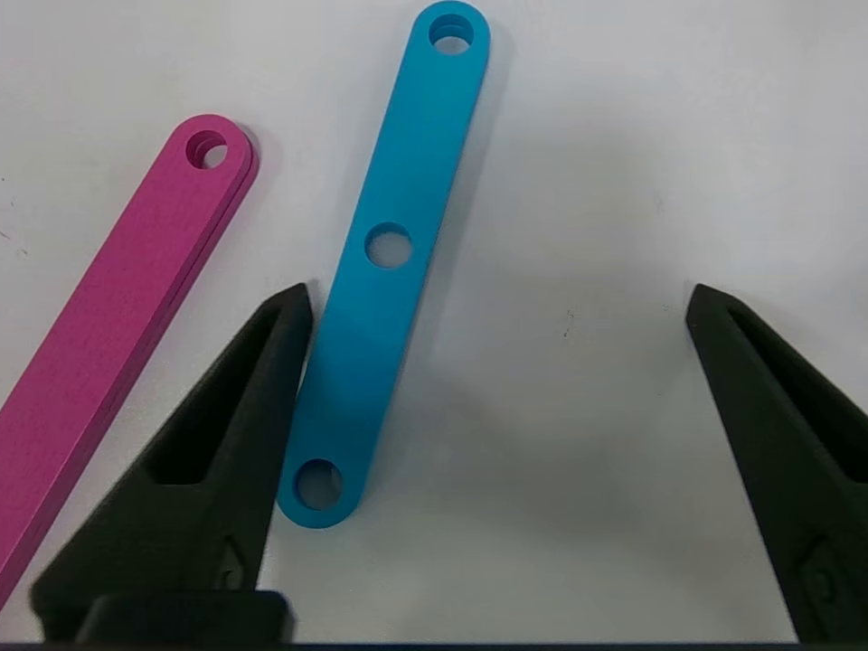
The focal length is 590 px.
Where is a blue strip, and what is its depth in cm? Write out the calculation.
Pixel: (368, 315)
Opposite edges: (343, 252), (424, 276)
Size in the image = √((424 − 343)² + (276 − 252)²) = 84 px
Physical size ≈ 1.8 cm
Distance = focal length × physical size ÷ size in the image = 590 × 1.8 ÷ 84 = 12.6 cm
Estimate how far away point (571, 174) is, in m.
0.135
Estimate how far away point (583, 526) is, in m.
0.123
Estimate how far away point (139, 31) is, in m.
0.140
